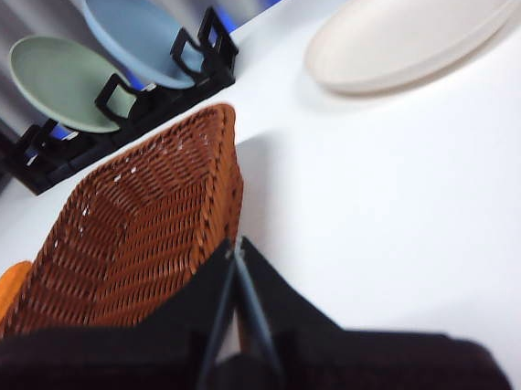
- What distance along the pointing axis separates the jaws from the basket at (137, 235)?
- About 244 mm
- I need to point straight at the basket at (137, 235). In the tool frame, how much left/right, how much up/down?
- Left: 95 mm / down: 131 mm
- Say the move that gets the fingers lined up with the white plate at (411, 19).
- Right: 177 mm / up: 62 mm
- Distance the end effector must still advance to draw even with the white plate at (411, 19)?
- About 339 mm
